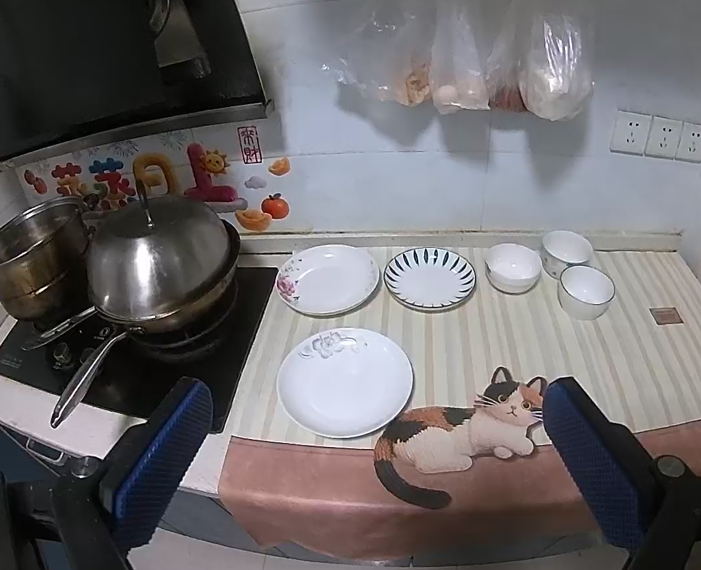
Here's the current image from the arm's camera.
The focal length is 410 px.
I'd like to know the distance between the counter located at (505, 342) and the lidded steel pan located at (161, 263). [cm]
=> 58.1 cm
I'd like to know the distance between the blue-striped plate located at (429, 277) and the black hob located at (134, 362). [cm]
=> 60.6 cm
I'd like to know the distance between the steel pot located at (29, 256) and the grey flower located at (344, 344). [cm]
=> 64.0 cm
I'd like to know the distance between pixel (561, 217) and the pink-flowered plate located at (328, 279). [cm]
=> 52.4 cm
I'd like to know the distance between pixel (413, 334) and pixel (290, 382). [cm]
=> 22.6 cm
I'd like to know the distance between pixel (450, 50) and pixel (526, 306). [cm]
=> 47.8 cm
